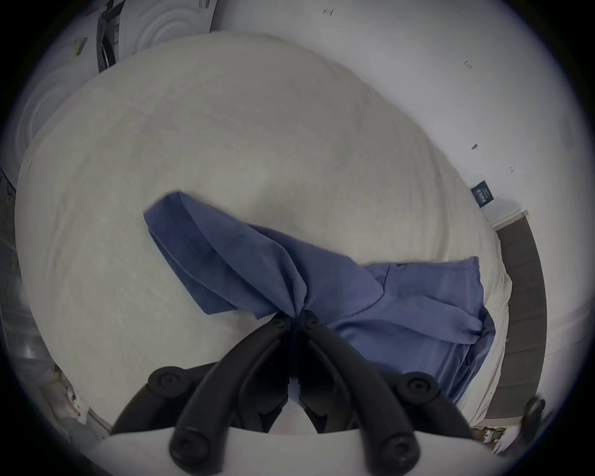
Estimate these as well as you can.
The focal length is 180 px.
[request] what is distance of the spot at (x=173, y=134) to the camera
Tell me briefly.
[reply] I'd estimate 142 millimetres.
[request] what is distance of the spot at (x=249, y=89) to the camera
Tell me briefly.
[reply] I'd estimate 207 millimetres.
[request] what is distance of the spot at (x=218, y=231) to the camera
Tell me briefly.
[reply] I'd estimate 121 millimetres.
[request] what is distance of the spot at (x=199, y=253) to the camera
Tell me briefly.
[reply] I'd estimate 117 millimetres.
